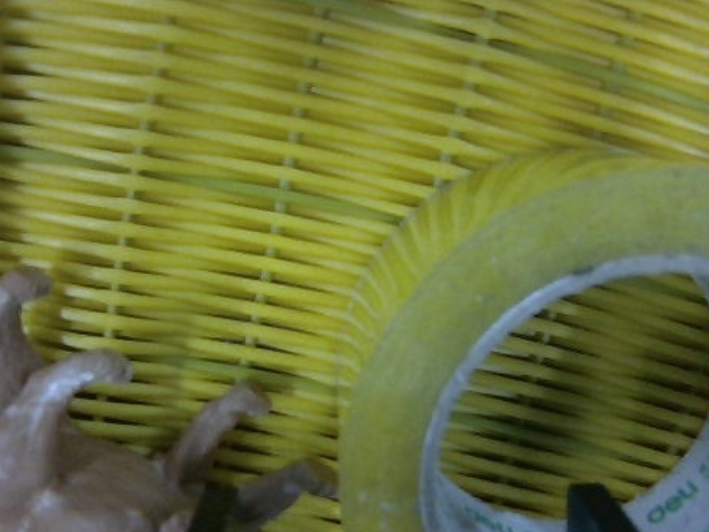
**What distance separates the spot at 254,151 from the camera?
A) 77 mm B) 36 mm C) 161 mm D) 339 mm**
C

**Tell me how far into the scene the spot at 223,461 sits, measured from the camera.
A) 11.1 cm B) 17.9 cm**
B

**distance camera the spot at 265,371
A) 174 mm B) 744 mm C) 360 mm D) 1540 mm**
A

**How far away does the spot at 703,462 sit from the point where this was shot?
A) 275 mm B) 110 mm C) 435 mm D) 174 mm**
D

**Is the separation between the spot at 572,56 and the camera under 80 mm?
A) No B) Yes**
A

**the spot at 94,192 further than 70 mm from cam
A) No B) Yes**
B

